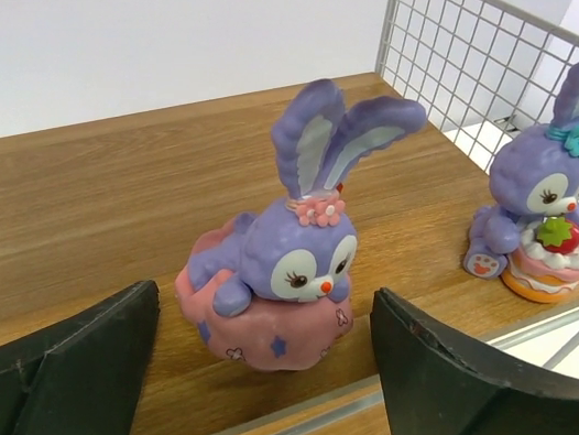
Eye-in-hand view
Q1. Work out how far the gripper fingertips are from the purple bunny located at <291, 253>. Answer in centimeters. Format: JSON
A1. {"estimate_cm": 4.3}

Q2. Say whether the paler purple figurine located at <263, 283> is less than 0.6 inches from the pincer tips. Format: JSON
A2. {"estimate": false}

